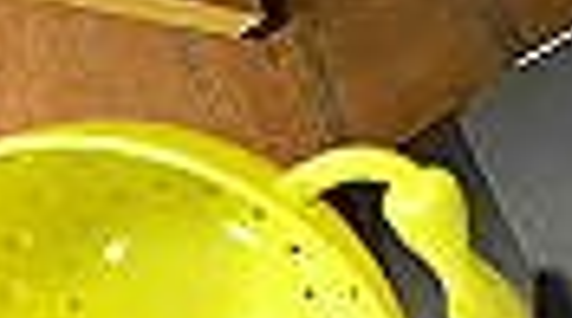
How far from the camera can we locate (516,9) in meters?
0.807

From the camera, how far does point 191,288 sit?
17.1 centimetres

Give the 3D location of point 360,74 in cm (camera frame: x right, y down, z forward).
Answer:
(12.6, -14.1, 97.8)

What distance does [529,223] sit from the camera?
0.513 m

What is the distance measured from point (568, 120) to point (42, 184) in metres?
0.461

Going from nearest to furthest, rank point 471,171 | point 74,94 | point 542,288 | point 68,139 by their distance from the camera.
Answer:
point 68,139, point 542,288, point 471,171, point 74,94

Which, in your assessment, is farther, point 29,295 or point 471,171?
point 471,171

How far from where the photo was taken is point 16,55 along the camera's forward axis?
180.7cm

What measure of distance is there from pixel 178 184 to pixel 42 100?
1.706m

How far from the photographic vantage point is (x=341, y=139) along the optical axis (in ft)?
3.297

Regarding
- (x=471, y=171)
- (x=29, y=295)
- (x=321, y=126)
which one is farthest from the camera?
(x=321, y=126)

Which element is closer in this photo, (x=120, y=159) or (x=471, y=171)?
(x=120, y=159)

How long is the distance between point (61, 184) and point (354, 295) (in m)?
0.082

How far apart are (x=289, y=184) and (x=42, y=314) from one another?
3.19 inches

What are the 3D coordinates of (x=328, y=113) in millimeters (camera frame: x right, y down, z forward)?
(75, -79, 1025)

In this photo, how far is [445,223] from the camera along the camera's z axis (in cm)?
14.9

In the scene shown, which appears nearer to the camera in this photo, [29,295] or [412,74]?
[29,295]

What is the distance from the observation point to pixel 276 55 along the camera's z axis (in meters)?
1.100

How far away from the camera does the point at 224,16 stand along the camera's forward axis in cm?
97.8

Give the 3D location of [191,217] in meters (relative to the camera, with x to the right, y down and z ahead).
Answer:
(-0.026, 0.016, 0.164)

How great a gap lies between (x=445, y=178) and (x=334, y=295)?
4.5cm

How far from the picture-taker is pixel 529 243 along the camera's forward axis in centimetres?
51.2

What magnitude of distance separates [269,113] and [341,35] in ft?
0.692
